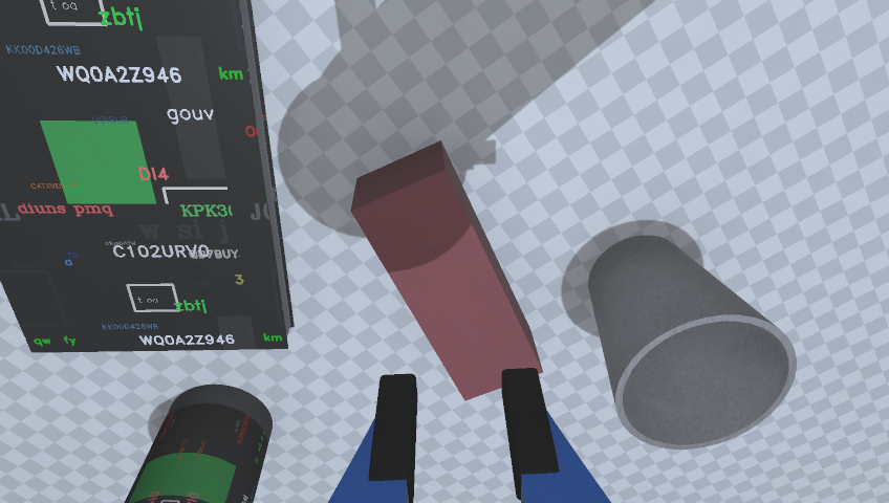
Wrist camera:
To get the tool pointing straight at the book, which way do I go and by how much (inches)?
Left 5.1 inches / up 0.0 inches
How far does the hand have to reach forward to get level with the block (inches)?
About 4.6 inches
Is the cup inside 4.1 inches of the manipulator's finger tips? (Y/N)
N
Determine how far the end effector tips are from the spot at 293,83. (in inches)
About 6.5 inches
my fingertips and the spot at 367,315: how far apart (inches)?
About 7.0 inches
